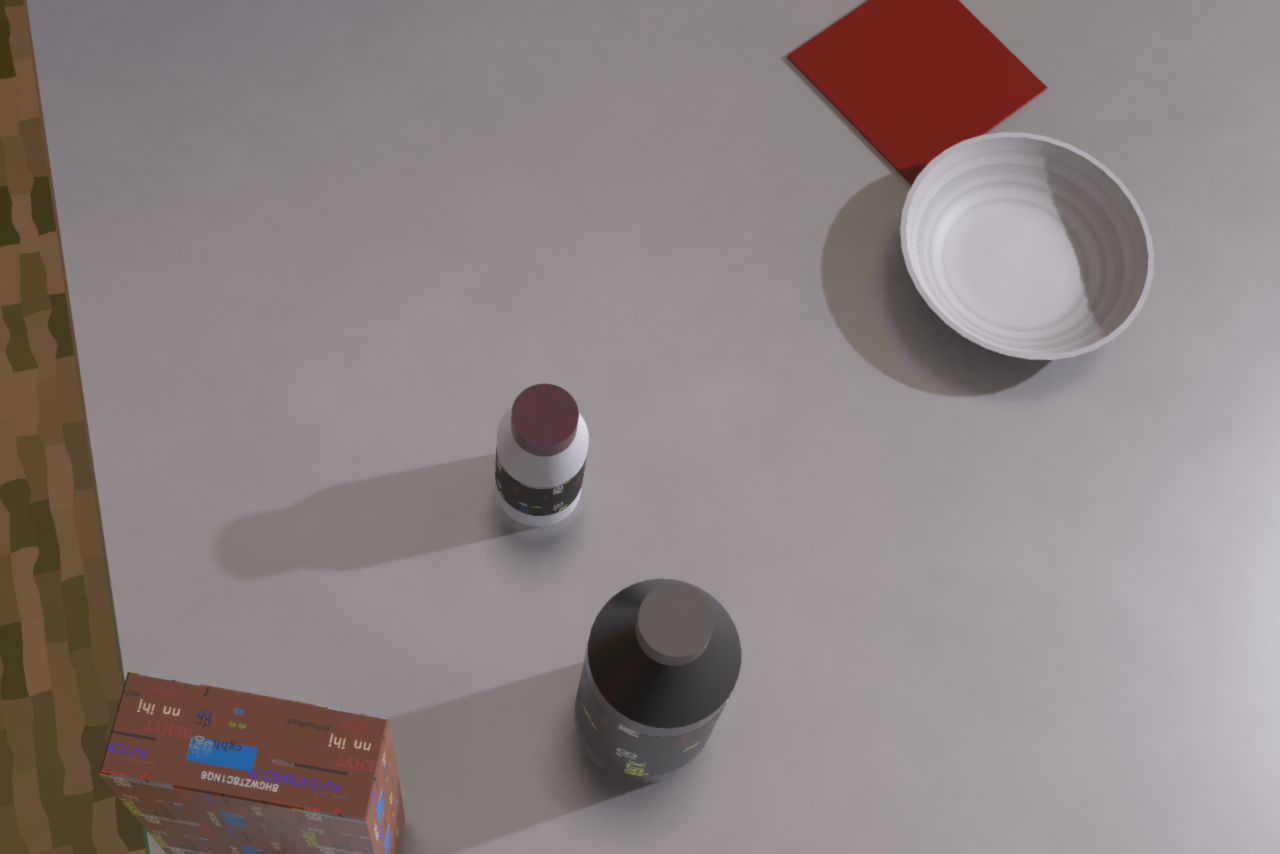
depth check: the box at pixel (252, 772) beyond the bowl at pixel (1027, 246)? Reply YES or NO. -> NO
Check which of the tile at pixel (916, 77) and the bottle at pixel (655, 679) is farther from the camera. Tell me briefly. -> The tile is further away.
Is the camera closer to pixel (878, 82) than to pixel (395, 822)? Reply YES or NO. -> NO
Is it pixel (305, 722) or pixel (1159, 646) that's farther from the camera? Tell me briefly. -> Farther: pixel (1159, 646)
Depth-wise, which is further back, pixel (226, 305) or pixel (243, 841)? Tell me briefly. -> Looks like pixel (226, 305).
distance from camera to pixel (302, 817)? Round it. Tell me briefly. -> Maybe 66 centimetres.
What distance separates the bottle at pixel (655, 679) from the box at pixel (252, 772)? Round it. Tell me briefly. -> My estimate is 17 centimetres.
